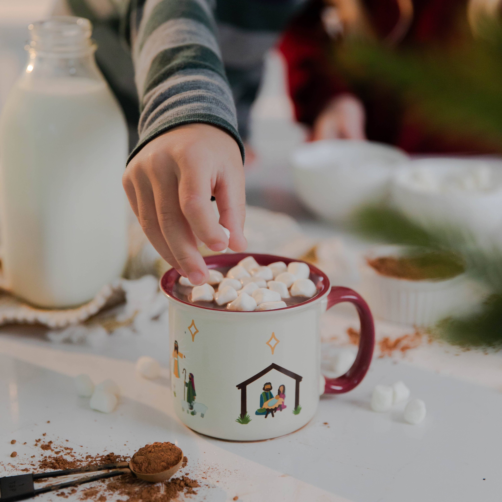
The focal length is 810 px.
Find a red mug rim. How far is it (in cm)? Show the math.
Position in the image: (233, 262)
Edge pixels: (160, 278), (328, 278)
Span in pixels = 328 - 160 = 168 px
Actual span ≈ 10.2 cm
Distance = focal length × actual span / span in pixels = 810 × 10.2 / 168 = 49.2 cm
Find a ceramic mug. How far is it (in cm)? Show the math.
Position in the image: (255, 359)
Edge pixels: (170, 377), (374, 335)
Span in pixels = √((374 - 170)² + (377 - 335)²) = 208 px
Actual span ≈ 11.9 cm
Distance = focal length × actual span / span in pixels = 810 × 11.9 / 208 = 46.3 cm
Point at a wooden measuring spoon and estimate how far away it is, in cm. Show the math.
Position in the image: (157, 475)
Edge pixels: (135, 475), (181, 466)
Span in pixels = √((181 - 135)² + (475 - 466)²) = 47 px
Actual span ≈ 2.5 cm
Distance = focal length × actual span / span in pixels = 810 × 2.5 / 47 = 43.1 cm
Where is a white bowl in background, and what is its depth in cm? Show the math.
Position in the image: (343, 174)
Edge pixels: (295, 183), (408, 159)
Span in pixels = √((408 - 295)² + (183 - 159)²) = 116 px
Actual span ≈ 11.2 cm
Distance = focal length × actual span / span in pixels = 810 × 11.2 / 116 = 78.2 cm
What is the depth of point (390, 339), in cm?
59.3
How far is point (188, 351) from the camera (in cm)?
46.7
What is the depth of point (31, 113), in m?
0.57
